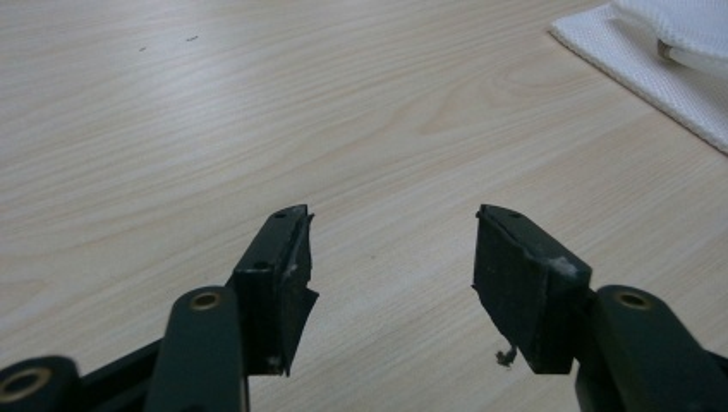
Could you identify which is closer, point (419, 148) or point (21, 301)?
point (21, 301)

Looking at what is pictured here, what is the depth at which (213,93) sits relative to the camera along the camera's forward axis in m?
0.230

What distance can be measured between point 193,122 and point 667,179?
11.00 inches

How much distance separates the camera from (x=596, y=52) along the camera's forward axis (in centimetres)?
27.7

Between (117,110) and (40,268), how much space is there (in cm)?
10.0

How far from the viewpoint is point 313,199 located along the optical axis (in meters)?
0.192

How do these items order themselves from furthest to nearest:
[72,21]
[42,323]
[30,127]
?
[72,21]
[30,127]
[42,323]

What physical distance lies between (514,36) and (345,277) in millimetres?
241

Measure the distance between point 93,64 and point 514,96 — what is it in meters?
0.276

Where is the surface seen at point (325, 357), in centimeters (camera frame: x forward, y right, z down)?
(15.0, -1.6, 6.1)

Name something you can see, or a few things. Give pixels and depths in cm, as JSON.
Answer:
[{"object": "cloth", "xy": [653, 69], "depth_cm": 27.2}]

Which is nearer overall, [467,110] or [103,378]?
[103,378]

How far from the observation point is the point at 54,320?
0.150 m

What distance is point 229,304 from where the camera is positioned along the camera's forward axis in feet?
0.220

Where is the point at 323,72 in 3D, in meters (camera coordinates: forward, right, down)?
(0.249, -0.027, -0.089)

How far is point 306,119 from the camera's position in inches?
8.82

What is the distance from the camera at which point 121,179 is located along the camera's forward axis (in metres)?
0.190

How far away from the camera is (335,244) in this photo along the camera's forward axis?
7.04 inches
